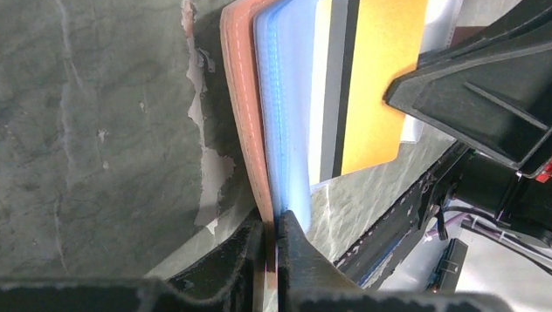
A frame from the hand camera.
Operator: what is distance of the spot at pixel [383, 274] to the camera
Use cm. Round it.
Robot: 38 cm.
Operator: Compare the spot at pixel [487, 261] with the spot at pixel [135, 156]: which one is closer to the camera?
Robot: The spot at pixel [135, 156].
Operator: Less than 20 cm from the camera: is that where the spot at pixel [293, 93] is? (Y/N)
Robot: Y.
Operator: What's the distance to the spot at pixel [31, 124] from the camera position (cm)? Round it.
Robot: 9 cm.
Operator: Can you tell how far the spot at pixel [170, 139] is from the camera (cm)? Round it.
Robot: 12 cm.
Operator: Range to the spot at pixel [169, 58] (cm)? Round it.
Robot: 11 cm.
Operator: Distance from the spot at pixel [170, 139] to the spot at pixel [383, 274] (cm)? Round it.
Robot: 33 cm.
